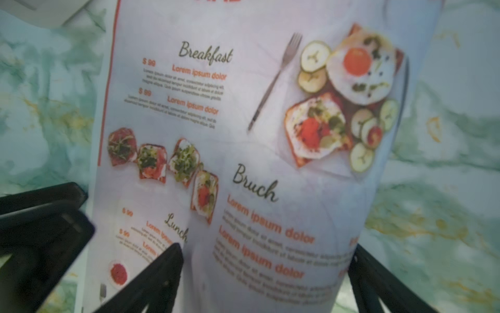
Before approaching the menu, the arm must first move 0 cm to the left and 7 cm up.
In the pointing direction, the distance still to close between the jaws and the menu is 3 cm.
